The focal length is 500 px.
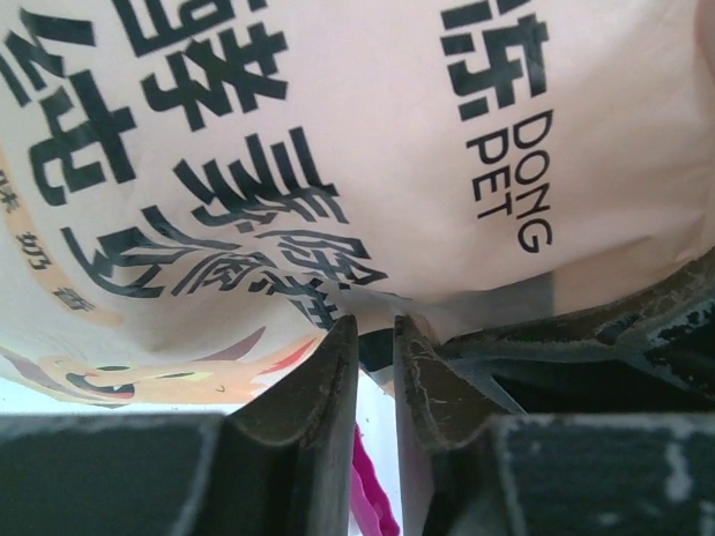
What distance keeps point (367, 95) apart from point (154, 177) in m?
0.05

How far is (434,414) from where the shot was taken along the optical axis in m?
0.08

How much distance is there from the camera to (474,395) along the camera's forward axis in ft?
0.29

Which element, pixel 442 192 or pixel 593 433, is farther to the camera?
pixel 442 192

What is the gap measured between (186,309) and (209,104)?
6.9 cm

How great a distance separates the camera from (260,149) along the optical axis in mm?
98

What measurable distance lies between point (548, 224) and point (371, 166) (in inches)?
1.52

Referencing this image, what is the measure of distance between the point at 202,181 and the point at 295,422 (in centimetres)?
5.6

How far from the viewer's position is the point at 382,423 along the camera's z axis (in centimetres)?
43.2

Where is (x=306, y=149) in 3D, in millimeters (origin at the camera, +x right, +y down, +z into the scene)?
(-10, -23, 97)

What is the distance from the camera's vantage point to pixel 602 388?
9.4 cm

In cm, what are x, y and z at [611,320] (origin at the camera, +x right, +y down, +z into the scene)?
(4.8, 1.0, 9.1)

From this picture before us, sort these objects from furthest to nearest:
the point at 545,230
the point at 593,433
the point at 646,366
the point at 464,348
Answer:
the point at 464,348, the point at 545,230, the point at 646,366, the point at 593,433

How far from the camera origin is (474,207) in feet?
0.32

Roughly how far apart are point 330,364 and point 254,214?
0.122ft

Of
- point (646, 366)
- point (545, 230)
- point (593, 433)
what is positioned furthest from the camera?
point (545, 230)

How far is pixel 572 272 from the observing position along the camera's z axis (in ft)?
0.36

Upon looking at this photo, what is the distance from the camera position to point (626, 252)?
101mm

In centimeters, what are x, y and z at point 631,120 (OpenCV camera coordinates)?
(4.6, -2.5, 8.1)

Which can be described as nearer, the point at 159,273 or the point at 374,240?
the point at 374,240

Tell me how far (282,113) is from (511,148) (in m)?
0.04

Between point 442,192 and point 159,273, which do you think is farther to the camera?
point 159,273

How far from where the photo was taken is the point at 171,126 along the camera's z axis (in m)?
0.10
